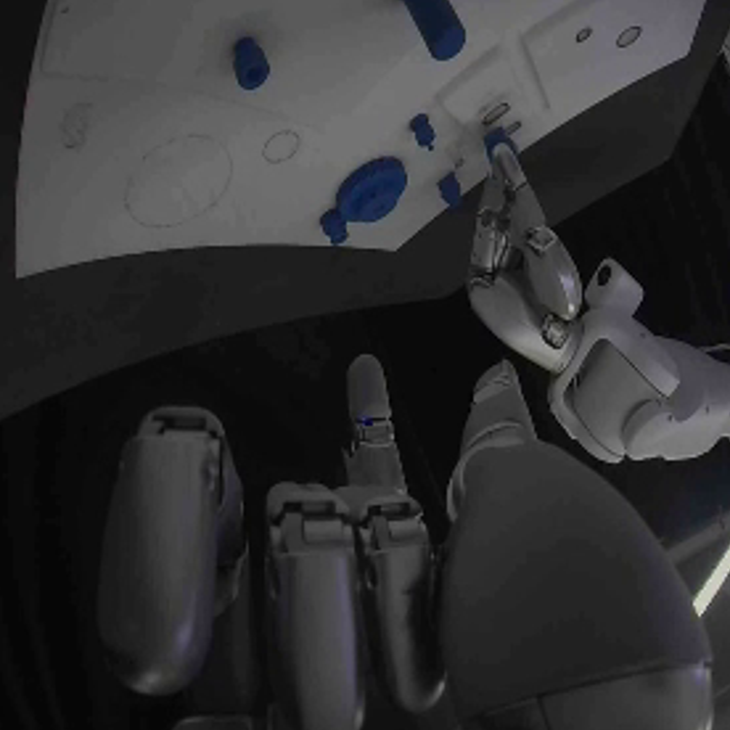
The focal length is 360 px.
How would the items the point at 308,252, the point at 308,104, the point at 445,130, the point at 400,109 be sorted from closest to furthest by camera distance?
the point at 308,104 → the point at 400,109 → the point at 445,130 → the point at 308,252

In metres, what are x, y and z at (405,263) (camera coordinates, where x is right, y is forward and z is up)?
(0.059, 0.538, 0.125)

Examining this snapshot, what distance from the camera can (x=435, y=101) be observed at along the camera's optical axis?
0.765 ft

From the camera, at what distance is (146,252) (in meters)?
0.225

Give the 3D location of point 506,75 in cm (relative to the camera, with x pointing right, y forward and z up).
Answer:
(8.8, 21.4, 17.0)

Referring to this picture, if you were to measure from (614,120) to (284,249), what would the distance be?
399 mm

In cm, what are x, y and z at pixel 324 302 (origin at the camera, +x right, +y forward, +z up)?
(-5.9, 51.6, 7.2)

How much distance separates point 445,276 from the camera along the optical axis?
71.6cm

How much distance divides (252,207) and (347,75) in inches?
4.33

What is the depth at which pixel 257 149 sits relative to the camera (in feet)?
0.669

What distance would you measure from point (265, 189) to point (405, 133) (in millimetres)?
107

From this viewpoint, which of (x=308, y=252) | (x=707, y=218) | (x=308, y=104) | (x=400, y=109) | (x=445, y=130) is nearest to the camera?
(x=308, y=104)

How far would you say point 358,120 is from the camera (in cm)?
22.2

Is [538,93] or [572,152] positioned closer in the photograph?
[538,93]

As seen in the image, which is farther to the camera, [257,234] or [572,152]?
[572,152]

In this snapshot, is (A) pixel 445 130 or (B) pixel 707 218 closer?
(A) pixel 445 130

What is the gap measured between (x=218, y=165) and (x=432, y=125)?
0.158 meters

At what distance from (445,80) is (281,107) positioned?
116mm

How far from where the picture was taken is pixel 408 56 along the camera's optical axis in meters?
0.187

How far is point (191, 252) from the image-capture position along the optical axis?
0.834 ft

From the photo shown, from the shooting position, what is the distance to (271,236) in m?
0.296

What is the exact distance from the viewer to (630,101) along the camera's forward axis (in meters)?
0.297

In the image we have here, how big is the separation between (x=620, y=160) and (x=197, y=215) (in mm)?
605
